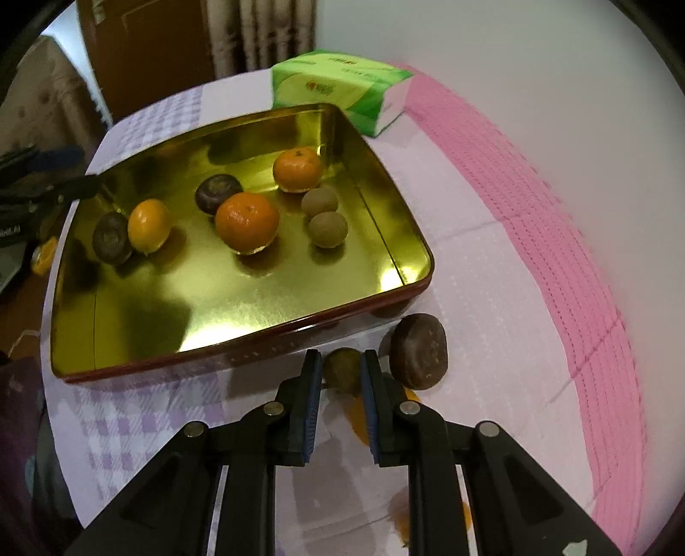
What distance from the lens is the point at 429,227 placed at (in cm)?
19.3

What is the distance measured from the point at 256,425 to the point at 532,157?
0.403 metres

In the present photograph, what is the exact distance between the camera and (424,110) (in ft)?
0.915

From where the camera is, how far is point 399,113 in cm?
25.8

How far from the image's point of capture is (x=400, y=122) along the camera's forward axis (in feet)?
0.848

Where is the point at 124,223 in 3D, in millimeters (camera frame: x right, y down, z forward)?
(-167, -51, 147)

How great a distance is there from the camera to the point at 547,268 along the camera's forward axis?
18.8 centimetres

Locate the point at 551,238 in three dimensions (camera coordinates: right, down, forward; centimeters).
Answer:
(21.7, -5.4, 20.4)

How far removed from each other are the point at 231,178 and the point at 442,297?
0.573ft

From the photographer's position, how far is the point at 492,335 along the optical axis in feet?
0.528

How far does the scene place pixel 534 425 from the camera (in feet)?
0.441

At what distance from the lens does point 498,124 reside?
27.9 cm

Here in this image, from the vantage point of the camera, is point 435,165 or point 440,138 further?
point 440,138

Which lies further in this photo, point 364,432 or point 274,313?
point 274,313

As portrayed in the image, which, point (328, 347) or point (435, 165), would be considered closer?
point (328, 347)

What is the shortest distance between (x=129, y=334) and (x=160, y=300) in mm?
36

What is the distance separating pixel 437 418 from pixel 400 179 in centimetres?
20.0

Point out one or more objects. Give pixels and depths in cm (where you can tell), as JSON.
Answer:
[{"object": "gold tin tray", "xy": [377, 295], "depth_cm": 11.4}, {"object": "small brown fruit", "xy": [341, 369], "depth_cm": 12.7}, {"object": "orange", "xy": [360, 421]}, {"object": "green tissue pack", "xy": [343, 90], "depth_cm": 19.9}, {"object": "dark passion fruit", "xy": [420, 351], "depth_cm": 12.5}, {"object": "pink mat", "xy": [535, 205], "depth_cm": 22.1}]
